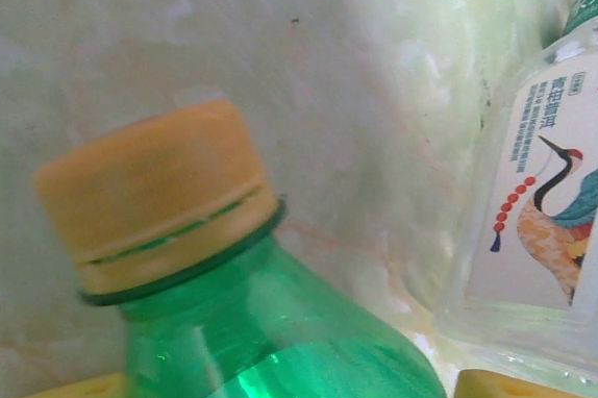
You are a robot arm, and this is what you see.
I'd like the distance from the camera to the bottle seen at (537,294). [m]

0.098 metres.

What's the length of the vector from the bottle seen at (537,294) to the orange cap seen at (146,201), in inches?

3.6 inches.

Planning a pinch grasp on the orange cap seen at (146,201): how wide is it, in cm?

3.1 centimetres.

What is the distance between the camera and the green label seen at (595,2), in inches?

5.4 inches.

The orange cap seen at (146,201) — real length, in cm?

4.5 centimetres.

